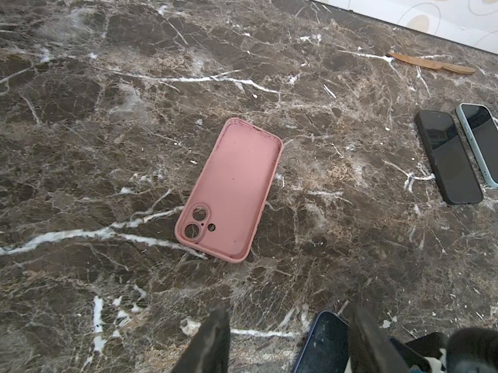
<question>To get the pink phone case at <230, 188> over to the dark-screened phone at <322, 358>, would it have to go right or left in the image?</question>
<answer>right</answer>
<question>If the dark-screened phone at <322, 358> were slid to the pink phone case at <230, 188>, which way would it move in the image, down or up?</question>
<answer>up</answer>
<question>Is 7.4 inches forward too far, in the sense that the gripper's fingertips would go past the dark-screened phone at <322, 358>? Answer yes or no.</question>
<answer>Yes</answer>
